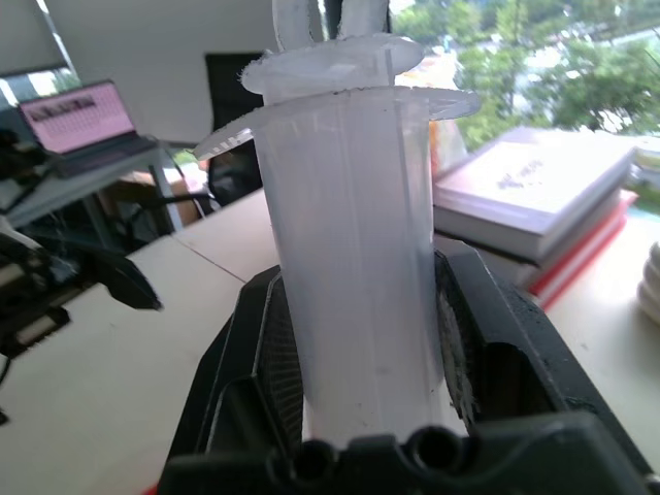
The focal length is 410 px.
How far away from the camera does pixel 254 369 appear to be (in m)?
0.065

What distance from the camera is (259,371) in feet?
0.215

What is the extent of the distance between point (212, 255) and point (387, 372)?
515 millimetres

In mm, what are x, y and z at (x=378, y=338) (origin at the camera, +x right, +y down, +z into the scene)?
(11, 19, 85)

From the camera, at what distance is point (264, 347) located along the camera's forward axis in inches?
2.83

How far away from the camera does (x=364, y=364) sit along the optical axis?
0.285 feet

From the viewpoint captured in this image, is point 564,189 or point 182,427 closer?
point 182,427

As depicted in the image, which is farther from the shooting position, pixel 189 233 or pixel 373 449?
pixel 189 233

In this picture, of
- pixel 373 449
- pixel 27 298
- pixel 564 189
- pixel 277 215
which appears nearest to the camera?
pixel 373 449

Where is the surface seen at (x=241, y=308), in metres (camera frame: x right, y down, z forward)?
(-0.016, 0.012, 0.081)

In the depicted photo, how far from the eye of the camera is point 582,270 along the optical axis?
0.426 meters

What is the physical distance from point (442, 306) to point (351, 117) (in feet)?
0.143

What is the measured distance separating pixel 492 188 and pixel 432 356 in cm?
38.3

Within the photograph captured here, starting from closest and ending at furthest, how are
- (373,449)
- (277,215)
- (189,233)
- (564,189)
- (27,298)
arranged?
(373,449)
(277,215)
(27,298)
(564,189)
(189,233)

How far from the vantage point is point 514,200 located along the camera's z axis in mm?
399

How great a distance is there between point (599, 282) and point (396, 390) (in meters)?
0.418

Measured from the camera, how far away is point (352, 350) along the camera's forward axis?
86mm

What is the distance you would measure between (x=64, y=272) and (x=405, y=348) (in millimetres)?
191

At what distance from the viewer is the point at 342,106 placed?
0.231 feet

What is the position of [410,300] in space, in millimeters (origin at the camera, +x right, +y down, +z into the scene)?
(18, 11, 83)

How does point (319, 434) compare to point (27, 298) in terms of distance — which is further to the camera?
point (27, 298)

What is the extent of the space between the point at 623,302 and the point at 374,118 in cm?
42.2

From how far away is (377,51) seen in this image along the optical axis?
73mm
